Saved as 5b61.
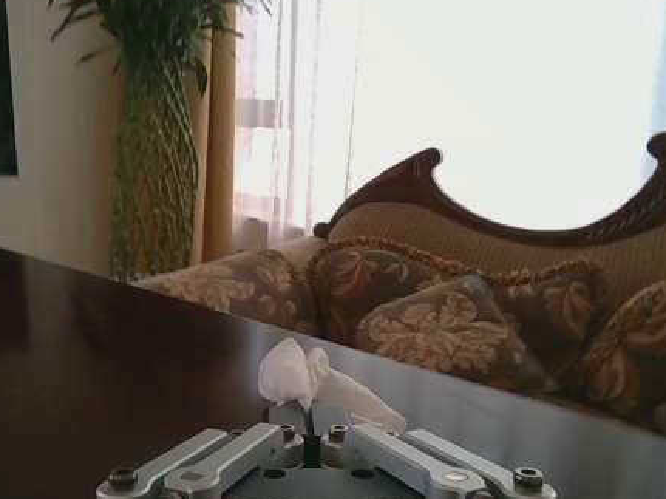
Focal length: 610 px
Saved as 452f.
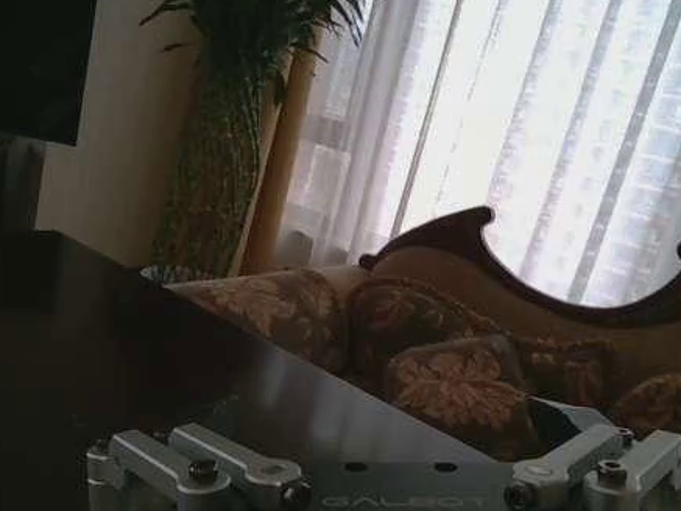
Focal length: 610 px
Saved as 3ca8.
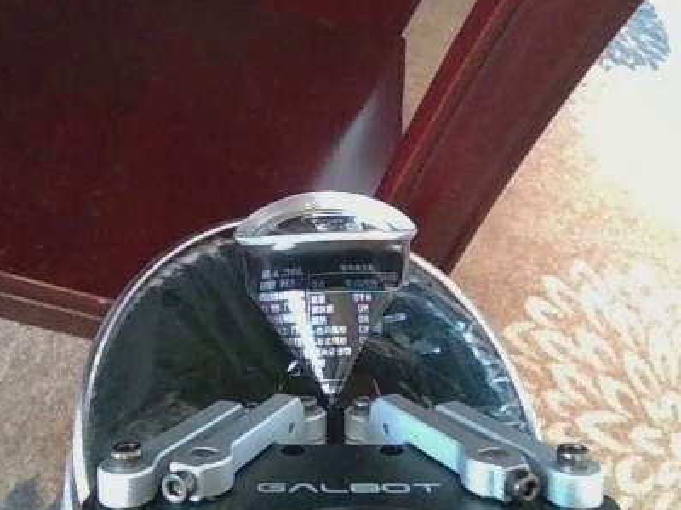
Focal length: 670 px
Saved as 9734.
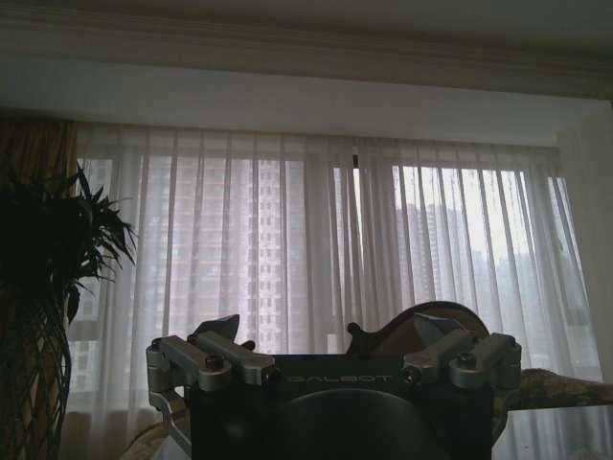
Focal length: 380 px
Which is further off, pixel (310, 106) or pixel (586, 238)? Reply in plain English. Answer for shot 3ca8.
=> Pixel (586, 238) is deeper.
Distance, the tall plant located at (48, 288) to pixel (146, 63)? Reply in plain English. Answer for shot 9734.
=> Looks like 1.15 m.
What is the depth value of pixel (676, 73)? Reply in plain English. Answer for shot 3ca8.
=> It's roughly 1.21 m from the lens.
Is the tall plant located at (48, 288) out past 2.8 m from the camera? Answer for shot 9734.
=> no
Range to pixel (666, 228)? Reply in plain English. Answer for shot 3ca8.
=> That's 0.95 m.
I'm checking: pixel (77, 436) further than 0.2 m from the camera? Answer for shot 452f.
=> yes
